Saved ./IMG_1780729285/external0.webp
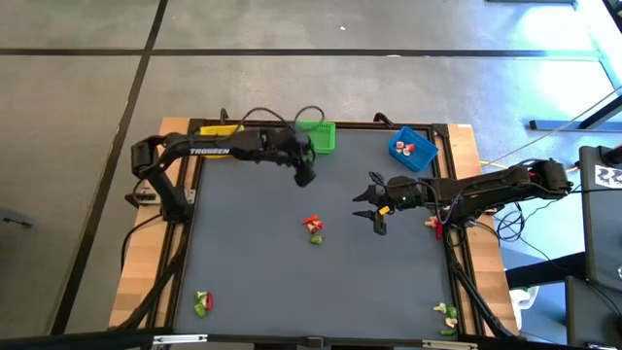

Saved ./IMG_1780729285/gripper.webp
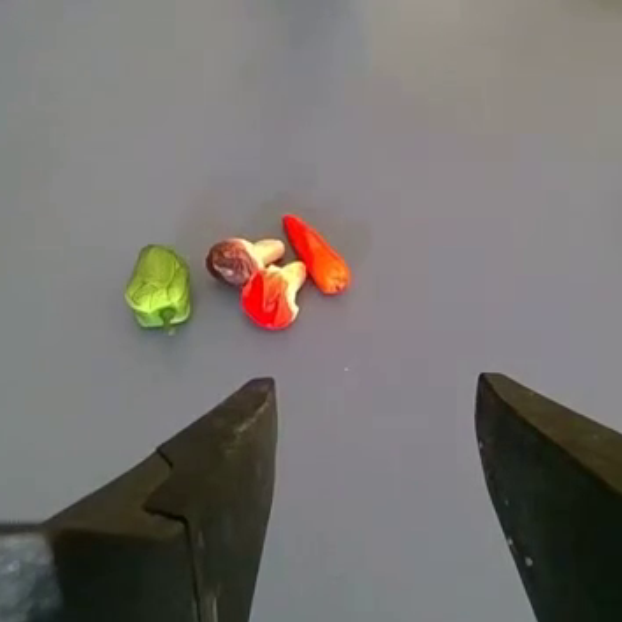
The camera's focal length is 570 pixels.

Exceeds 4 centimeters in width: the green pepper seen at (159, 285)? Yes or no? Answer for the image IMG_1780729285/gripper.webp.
no
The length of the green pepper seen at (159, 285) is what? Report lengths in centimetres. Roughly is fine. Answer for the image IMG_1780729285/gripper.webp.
4
